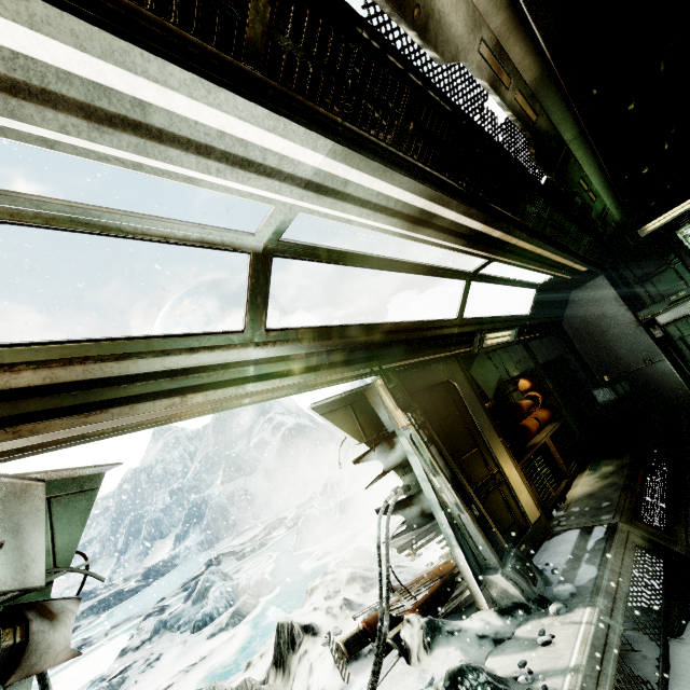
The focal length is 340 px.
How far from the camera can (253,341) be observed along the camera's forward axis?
274 centimetres

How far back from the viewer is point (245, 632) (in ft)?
31.6

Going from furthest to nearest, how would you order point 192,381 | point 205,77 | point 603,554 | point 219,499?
point 219,499
point 603,554
point 192,381
point 205,77

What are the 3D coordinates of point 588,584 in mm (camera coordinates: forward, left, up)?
(3299, -2325, -2294)

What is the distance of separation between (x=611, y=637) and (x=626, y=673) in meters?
0.21

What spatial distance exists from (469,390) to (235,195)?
4.26m

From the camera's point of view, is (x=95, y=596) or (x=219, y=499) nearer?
(x=95, y=596)

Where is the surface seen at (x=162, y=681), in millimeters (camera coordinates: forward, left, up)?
(8609, 4560, -8408)

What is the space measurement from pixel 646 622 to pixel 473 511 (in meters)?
1.65

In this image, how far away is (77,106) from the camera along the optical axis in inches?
52.8

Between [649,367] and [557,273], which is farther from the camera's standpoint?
[649,367]

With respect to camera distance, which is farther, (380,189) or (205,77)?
(380,189)

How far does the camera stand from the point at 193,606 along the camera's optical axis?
12.6m

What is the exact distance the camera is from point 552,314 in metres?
9.39

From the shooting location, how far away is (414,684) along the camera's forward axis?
9.96 ft

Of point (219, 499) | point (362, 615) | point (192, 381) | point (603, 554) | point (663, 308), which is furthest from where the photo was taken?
point (219, 499)

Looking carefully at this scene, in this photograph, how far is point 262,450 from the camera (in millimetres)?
53250

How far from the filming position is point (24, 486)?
6.95ft

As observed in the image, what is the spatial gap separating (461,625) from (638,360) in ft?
30.8

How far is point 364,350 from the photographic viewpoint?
3.82 m

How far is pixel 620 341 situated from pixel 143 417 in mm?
11592

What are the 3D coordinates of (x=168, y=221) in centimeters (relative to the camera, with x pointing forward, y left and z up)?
(201, 103, 72)

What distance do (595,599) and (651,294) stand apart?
9.13 metres
